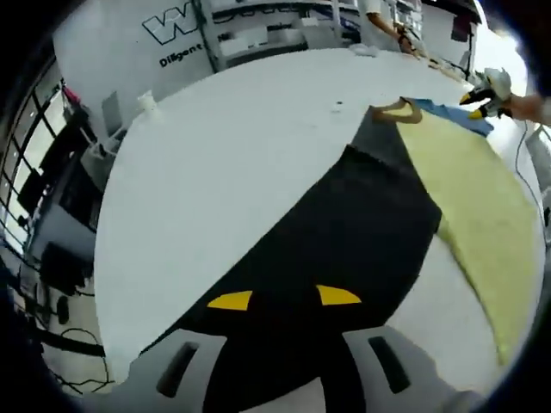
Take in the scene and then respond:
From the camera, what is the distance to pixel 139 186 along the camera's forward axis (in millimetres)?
233

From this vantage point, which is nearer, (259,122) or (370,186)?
(370,186)

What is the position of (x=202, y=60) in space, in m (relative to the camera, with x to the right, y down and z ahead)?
(-0.919, -1.750, 1.532)

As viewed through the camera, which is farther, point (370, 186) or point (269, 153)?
point (269, 153)

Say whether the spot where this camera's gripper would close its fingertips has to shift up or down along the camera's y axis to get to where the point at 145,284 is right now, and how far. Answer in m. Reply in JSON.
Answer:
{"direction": "down", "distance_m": 0.033}

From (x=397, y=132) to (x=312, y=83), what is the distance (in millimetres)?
240

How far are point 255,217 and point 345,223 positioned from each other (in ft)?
0.268

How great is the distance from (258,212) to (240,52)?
190.1 cm

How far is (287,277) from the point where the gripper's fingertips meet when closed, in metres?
0.010

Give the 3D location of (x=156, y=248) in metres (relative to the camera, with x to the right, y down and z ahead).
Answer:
(-0.136, 0.047, 0.166)

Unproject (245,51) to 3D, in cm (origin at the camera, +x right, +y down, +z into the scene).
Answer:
(-32.7, -152.0, 129.1)

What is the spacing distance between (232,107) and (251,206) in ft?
0.813

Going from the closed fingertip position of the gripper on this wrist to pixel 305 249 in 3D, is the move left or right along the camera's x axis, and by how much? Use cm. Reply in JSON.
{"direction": "right", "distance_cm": 2.3}

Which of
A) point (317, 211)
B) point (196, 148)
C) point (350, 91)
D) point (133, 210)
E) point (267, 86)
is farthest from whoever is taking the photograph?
point (267, 86)

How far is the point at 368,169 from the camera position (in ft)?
0.580

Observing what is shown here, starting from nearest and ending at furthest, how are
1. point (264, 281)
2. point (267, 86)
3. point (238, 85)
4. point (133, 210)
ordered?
point (264, 281), point (133, 210), point (267, 86), point (238, 85)

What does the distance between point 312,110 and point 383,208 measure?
0.658 ft

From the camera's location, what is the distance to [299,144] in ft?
0.723

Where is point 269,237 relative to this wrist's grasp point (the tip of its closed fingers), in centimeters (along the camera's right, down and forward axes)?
(-0.6, -2.4, 2.9)

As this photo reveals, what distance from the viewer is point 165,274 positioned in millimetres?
148

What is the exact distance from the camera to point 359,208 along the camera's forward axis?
0.153 metres

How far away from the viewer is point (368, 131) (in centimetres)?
21.5

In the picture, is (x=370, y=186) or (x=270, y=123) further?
(x=270, y=123)

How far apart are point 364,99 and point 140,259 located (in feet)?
1.427

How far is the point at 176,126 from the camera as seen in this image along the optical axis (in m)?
0.325

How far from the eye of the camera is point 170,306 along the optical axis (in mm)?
129

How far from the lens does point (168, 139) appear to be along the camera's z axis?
11.67 inches
